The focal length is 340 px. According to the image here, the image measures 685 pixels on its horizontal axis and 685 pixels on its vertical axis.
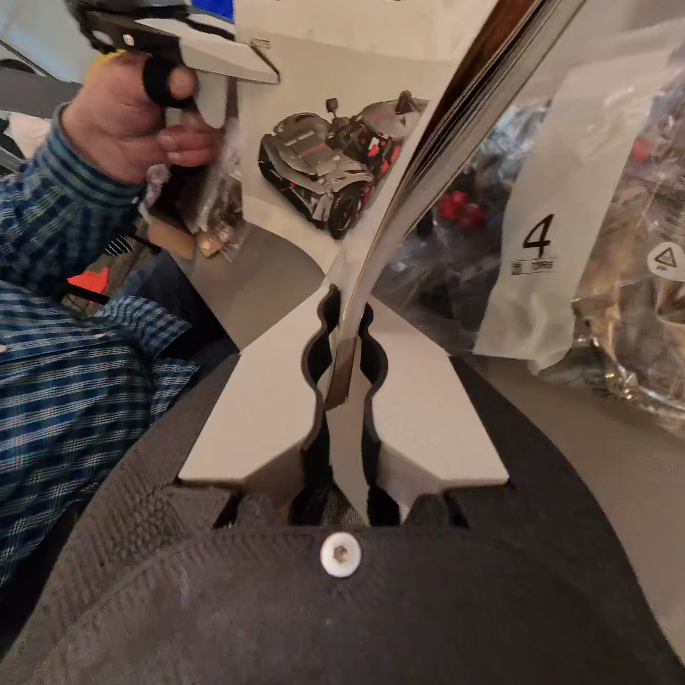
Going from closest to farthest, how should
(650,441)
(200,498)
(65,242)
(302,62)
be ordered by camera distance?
1. (200,498)
2. (650,441)
3. (302,62)
4. (65,242)

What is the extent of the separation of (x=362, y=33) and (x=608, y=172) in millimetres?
147

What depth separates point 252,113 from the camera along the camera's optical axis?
245 millimetres

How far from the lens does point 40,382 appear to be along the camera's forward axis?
1.069ft

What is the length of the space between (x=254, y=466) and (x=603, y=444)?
0.143 m

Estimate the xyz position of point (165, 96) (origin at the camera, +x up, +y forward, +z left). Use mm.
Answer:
(188, 246, 135)

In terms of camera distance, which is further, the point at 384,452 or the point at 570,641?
the point at 384,452

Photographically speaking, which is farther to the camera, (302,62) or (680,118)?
(302,62)

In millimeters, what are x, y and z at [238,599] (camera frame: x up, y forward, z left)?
(-34, 47, 14)

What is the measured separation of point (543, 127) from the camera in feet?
0.525

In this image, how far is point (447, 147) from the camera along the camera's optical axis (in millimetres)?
84

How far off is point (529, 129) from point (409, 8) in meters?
0.088

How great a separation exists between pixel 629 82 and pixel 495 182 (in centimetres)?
6.4

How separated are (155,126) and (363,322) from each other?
12.03 inches

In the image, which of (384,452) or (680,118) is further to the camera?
(680,118)

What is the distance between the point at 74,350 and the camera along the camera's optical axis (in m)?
0.361

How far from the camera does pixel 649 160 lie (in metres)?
0.144

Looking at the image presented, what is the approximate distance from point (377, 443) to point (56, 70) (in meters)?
5.714

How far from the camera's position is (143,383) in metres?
0.410

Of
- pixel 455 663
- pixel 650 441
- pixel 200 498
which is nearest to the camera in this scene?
pixel 455 663

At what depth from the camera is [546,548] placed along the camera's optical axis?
5.6 centimetres

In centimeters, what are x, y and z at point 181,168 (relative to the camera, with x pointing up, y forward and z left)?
(23.5, 44.1, 21.8)

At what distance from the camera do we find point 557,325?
13.5 cm
